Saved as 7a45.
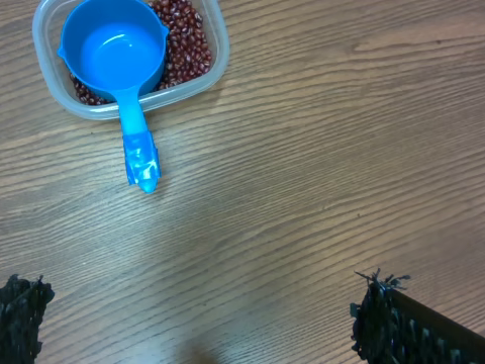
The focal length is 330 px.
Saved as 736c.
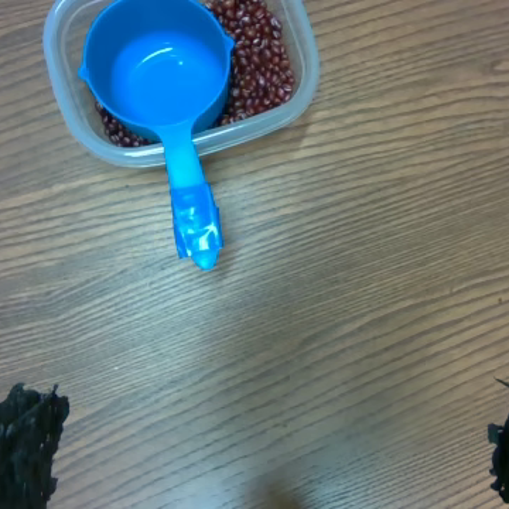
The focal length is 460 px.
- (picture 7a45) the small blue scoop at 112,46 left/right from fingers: Left by 93mm.
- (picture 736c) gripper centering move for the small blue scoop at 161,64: Left by 89mm / up by 58mm.
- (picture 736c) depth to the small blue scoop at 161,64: 321mm.
